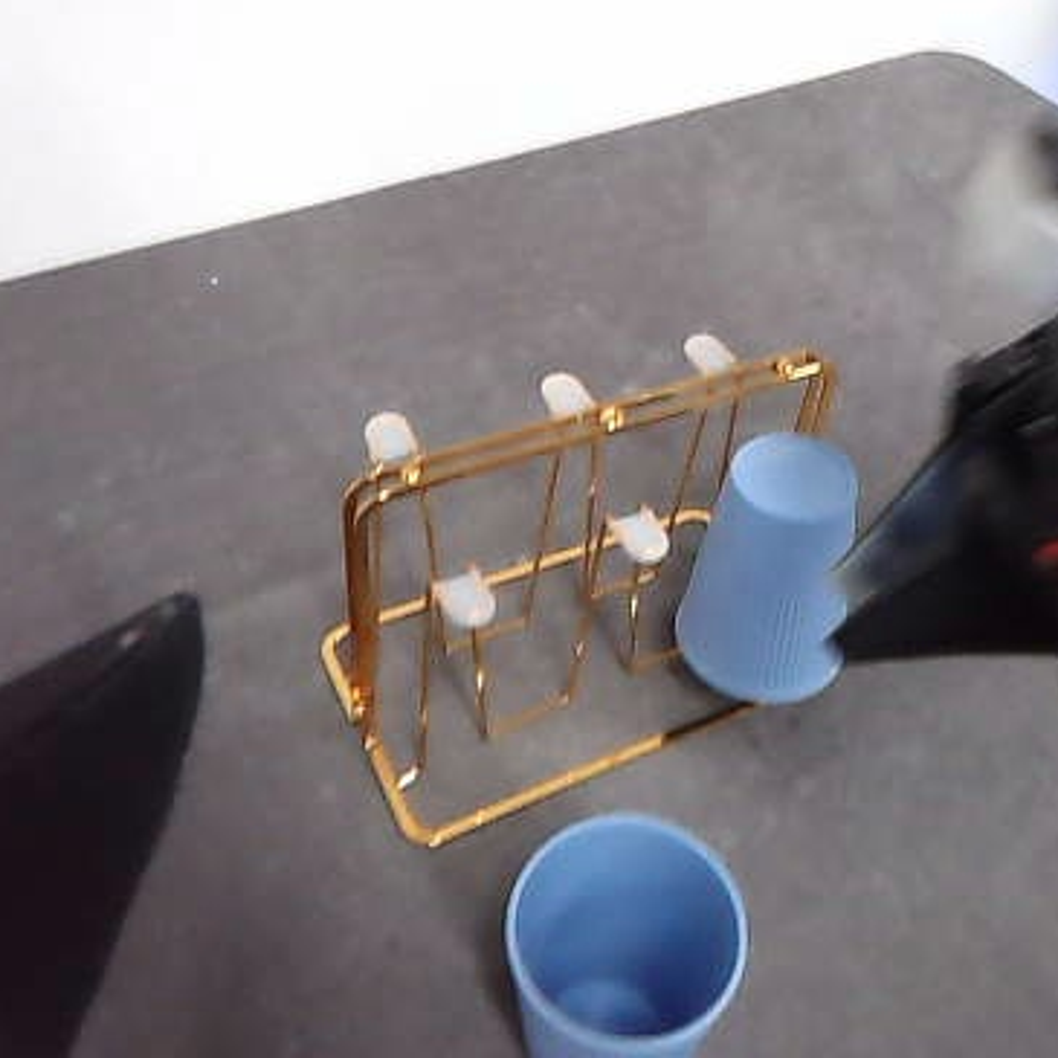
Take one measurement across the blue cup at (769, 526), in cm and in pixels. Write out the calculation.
Actual size: about 12.9 cm
Edges: (753, 700), (778, 432)
Apparent size = sqrt((778 - 753)^2 + (700 - 432)^2) = 269 px
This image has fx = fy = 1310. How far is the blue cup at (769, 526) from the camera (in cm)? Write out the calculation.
Distance = focal length * actual size / apparent size = 1310 * 12.9 / 269 = 62.8 cm
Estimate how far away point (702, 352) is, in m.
0.632
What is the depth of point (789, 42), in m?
1.120
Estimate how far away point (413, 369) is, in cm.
81.8
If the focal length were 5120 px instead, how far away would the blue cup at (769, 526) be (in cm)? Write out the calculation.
Distance = focal length * actual size / apparent size = 5120 * 12.9 / 269 = 245.5 cm
